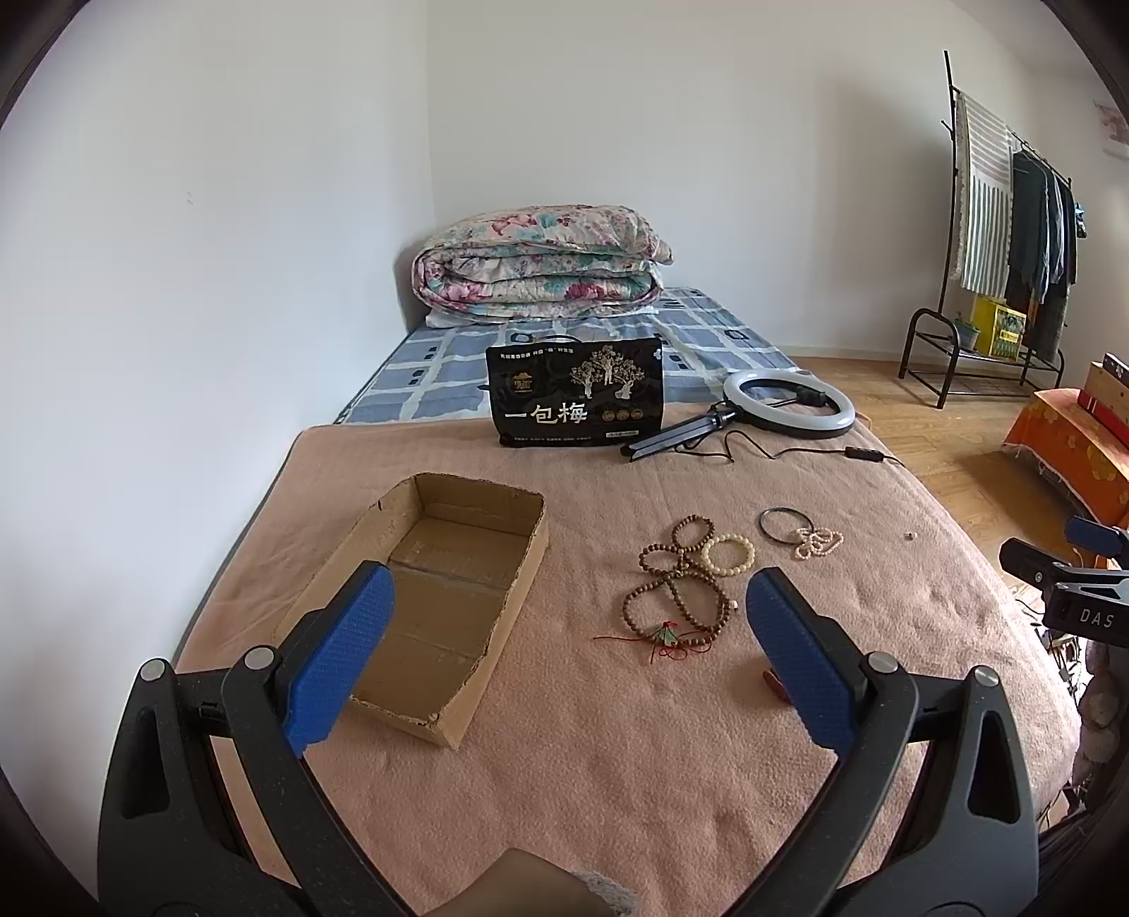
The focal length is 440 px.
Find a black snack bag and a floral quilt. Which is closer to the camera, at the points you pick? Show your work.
Black snack bag: at (554, 393), depth ≈ 58.7 cm
Floral quilt: at (574, 259), depth ≈ 114.9 cm
Comparison: 58.7 < 114.9
Closer to the camera: black snack bag
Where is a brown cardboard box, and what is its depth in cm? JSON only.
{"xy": [460, 546], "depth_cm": 44.9}
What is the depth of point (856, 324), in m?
1.746
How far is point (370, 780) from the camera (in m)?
0.232
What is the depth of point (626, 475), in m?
0.560
